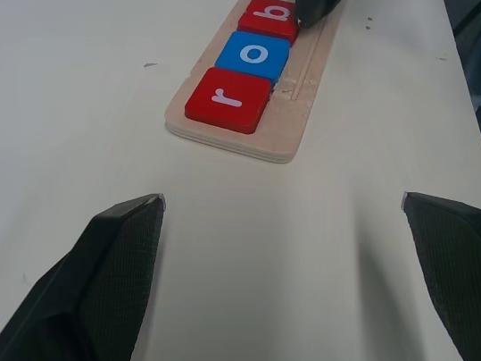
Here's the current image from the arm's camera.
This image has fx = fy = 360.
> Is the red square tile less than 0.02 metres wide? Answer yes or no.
no
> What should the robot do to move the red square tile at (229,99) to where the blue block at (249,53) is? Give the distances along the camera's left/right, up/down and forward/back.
right 0.008 metres, then up 0.027 metres, then forward 0.019 metres
